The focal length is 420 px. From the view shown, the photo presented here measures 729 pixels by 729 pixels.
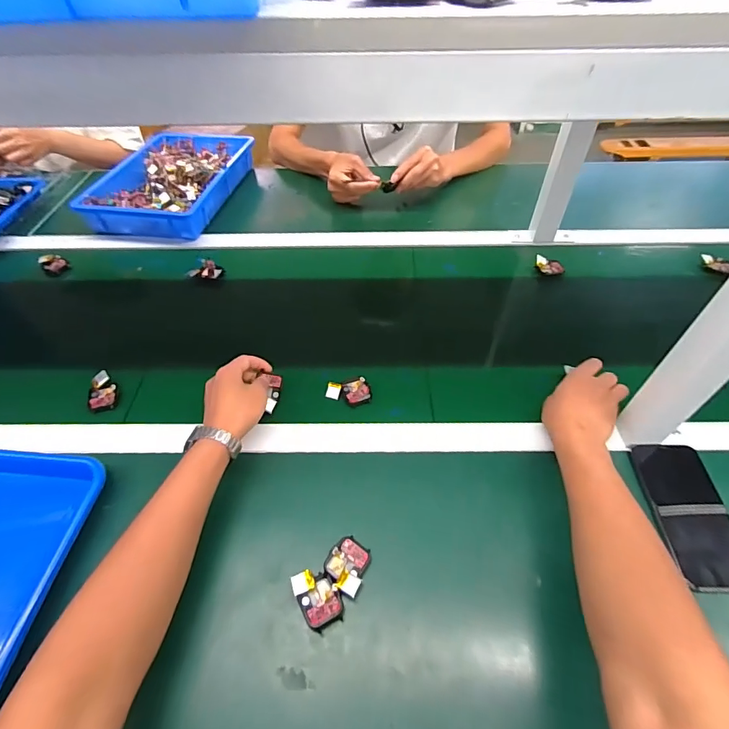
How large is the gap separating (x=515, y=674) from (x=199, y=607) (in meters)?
0.296

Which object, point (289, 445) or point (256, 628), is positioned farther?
point (289, 445)

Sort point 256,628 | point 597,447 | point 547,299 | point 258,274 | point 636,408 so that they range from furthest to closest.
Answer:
1. point 547,299
2. point 258,274
3. point 636,408
4. point 597,447
5. point 256,628

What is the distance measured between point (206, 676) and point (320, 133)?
1.065 meters

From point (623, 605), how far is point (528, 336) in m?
0.650

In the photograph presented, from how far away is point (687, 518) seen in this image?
45.3 cm

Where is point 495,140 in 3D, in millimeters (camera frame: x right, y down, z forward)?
(295, -505, 951)

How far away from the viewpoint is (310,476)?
49.3cm

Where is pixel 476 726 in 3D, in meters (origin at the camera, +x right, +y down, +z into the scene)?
(0.093, 0.302, 0.352)

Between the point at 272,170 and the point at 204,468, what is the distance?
0.828 metres

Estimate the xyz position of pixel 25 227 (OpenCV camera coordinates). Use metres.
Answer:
(-0.697, -0.281, 0.868)

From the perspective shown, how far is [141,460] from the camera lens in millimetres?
510

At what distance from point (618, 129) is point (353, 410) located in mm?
2438

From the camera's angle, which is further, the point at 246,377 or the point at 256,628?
the point at 246,377

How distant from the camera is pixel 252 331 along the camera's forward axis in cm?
79.7

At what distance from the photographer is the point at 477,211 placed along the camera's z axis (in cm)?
87.5

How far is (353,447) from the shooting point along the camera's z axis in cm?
52.3

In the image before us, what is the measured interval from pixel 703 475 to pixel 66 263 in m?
1.005

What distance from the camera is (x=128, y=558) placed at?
356 millimetres

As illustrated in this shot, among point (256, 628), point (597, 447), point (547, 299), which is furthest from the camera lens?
point (547, 299)

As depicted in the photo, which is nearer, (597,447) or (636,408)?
(597,447)

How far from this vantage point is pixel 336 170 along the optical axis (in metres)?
0.832

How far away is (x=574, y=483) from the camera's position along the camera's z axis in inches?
16.31
